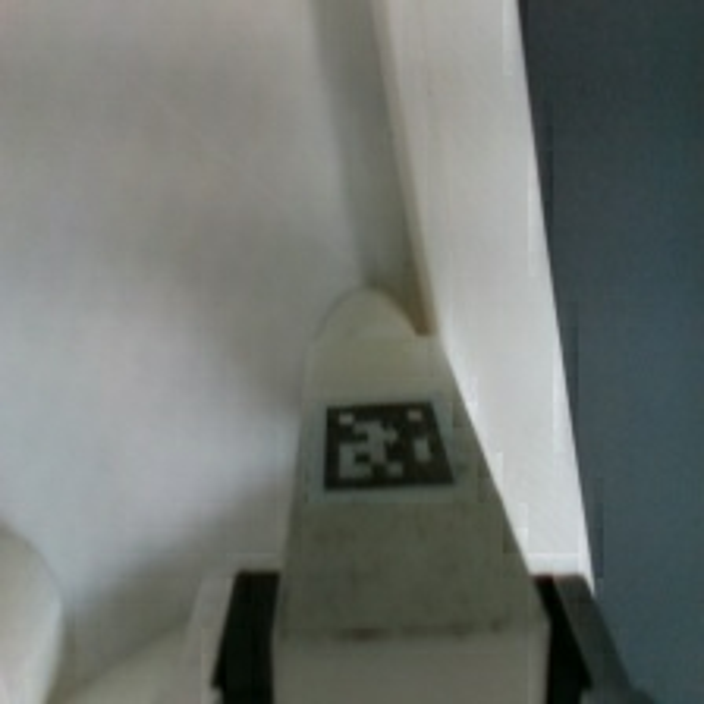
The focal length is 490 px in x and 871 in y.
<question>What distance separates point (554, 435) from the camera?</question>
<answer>12.1 centimeters</answer>
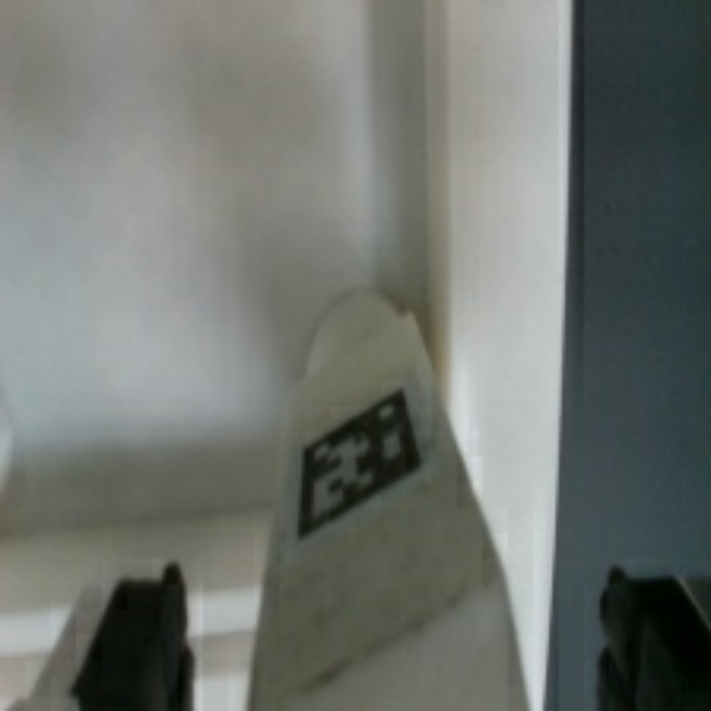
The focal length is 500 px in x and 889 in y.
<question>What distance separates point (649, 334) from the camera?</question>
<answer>14.9 centimeters</answer>
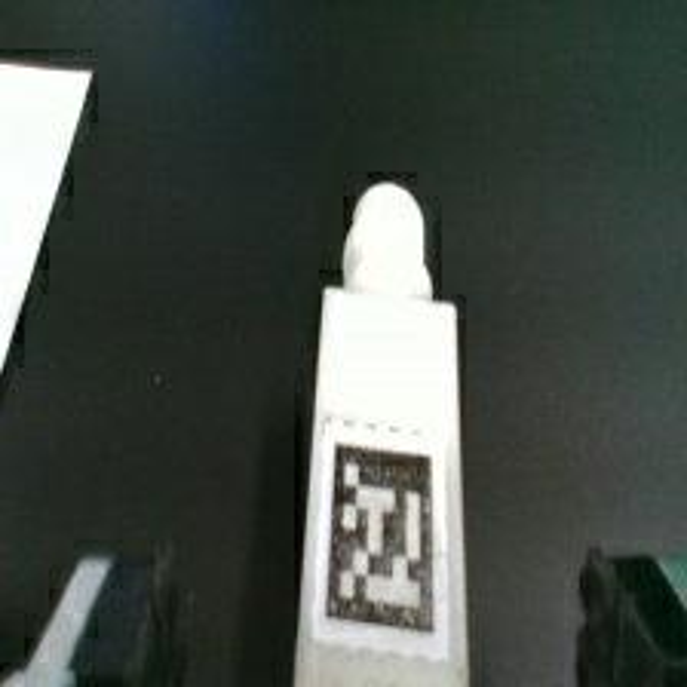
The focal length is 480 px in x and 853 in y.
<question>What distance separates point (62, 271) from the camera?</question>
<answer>14.8 centimeters</answer>
